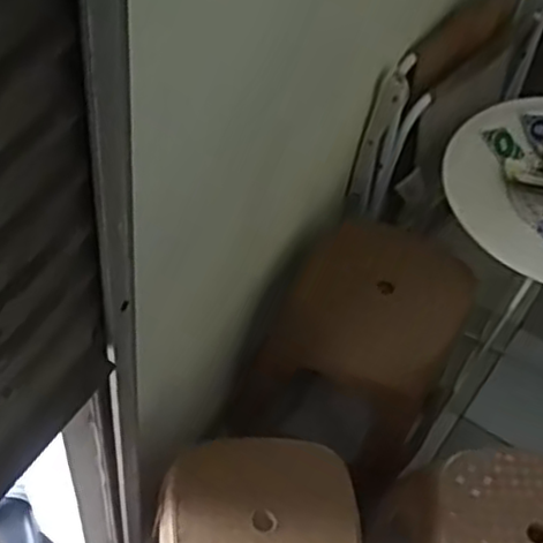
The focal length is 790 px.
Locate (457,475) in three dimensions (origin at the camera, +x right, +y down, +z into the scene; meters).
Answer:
(0.269, 0.303, 1.176)

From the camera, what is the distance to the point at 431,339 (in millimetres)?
1367

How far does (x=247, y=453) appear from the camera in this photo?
1.16 metres

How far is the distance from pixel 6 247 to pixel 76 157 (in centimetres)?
8.6

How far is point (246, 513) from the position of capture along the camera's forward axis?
1.11 meters

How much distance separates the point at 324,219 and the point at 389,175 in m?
0.14

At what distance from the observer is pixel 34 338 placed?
68.0 centimetres

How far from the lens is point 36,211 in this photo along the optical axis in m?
0.59

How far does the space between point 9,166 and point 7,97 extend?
54mm

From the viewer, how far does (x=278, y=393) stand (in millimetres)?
1392

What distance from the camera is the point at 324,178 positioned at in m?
1.43

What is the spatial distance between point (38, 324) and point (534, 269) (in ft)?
3.27

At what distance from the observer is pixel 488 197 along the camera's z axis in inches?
57.89

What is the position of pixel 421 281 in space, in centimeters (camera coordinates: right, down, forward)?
(24.0, 2.4, 136.0)

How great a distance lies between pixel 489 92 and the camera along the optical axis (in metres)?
1.66

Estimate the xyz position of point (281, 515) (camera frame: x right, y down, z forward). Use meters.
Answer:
(0.016, 0.352, 1.109)
